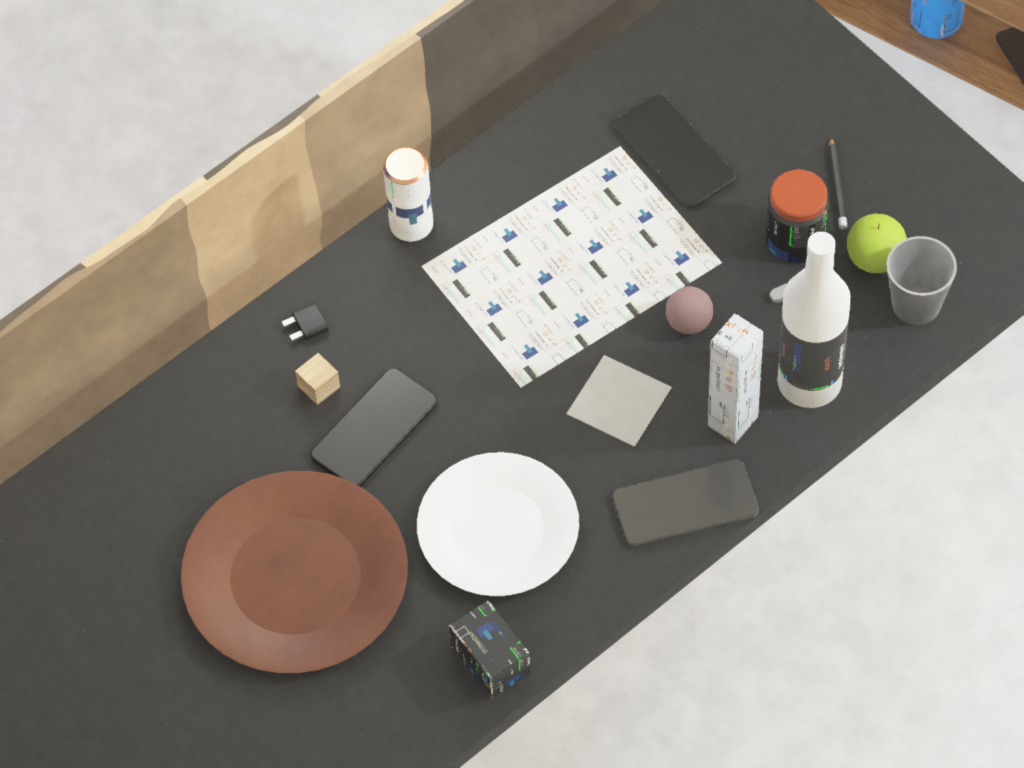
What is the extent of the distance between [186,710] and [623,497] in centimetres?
56.1

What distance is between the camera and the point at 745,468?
13.095 feet

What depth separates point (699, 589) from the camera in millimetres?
4858

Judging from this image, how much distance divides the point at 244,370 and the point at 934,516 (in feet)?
4.11

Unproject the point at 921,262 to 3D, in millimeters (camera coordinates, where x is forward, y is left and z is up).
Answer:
(4082, -488, 145)

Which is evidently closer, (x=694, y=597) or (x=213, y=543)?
(x=213, y=543)

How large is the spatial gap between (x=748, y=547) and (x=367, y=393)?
3.284 feet

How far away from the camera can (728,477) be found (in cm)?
398.5

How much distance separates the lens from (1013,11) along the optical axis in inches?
201.06

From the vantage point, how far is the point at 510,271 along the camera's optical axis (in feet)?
13.60

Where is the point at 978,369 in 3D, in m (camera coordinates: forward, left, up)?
(5.025, -0.685, 0.021)

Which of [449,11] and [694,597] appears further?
[694,597]

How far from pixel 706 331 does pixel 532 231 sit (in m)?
0.25

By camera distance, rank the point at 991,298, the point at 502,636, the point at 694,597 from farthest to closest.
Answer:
1. the point at 694,597
2. the point at 991,298
3. the point at 502,636

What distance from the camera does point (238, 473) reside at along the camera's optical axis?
401.7cm

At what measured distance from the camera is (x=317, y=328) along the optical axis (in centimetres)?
409.8

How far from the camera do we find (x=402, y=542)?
3.94 metres

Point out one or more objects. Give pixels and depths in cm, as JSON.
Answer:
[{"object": "plug", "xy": [307, 322], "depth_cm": 410.1}]
